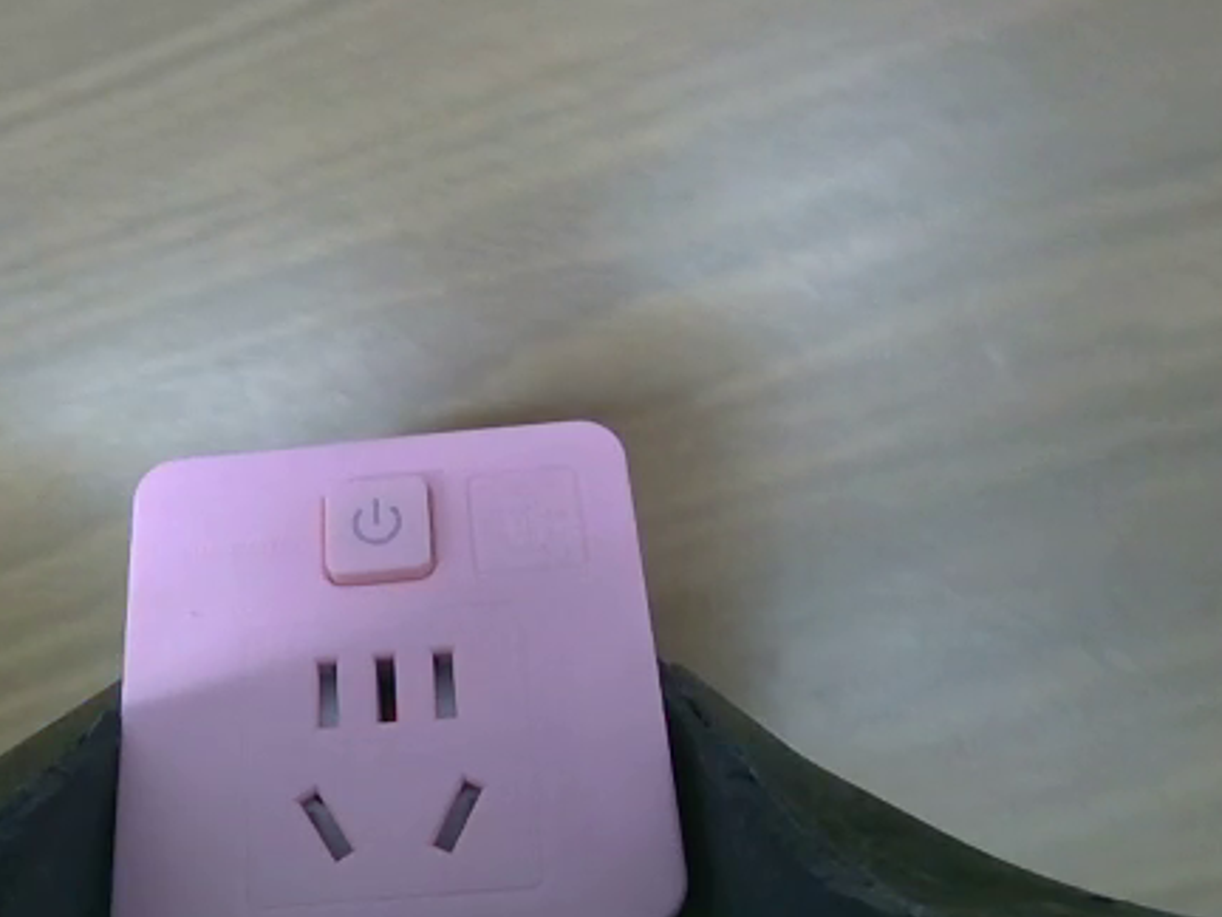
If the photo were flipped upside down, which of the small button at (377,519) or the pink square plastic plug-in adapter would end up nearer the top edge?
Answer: the pink square plastic plug-in adapter
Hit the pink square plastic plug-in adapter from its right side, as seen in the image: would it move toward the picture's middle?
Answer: no
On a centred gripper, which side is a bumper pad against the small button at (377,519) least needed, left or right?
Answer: right
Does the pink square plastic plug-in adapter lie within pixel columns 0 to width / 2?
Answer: yes
